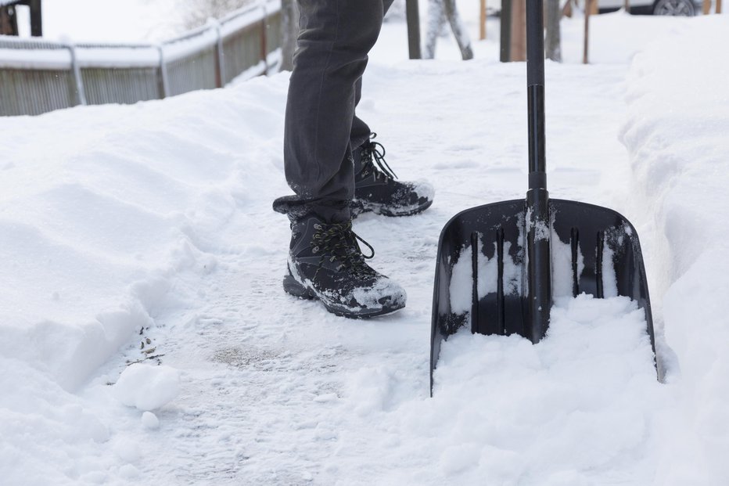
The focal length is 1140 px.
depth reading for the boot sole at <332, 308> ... 2.52 meters
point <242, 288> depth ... 2.67 meters
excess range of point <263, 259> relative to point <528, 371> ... 0.79 meters
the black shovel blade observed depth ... 2.28 meters
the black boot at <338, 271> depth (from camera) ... 2.54 meters
